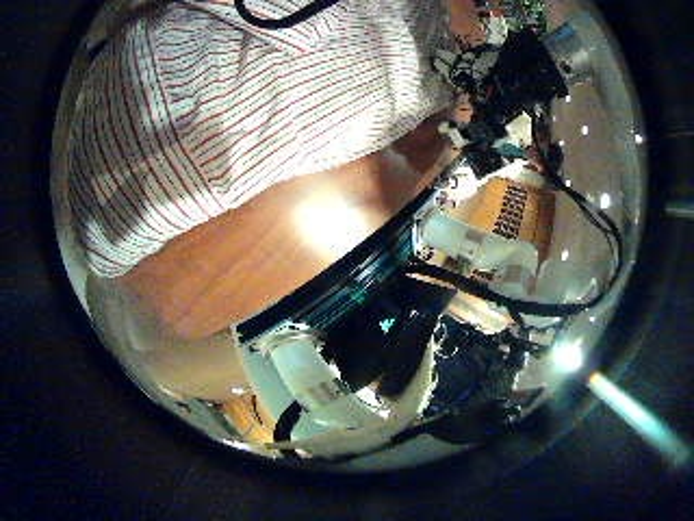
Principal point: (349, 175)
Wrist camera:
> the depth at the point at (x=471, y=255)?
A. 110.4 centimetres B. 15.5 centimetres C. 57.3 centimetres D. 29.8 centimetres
D.
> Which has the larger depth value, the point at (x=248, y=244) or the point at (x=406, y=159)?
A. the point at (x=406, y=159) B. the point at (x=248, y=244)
A.
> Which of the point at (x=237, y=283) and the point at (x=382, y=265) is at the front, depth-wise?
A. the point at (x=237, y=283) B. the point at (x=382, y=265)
A.
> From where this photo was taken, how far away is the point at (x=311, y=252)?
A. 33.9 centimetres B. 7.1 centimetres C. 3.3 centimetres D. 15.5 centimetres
D.
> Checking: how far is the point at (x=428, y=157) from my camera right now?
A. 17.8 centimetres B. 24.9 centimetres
B.
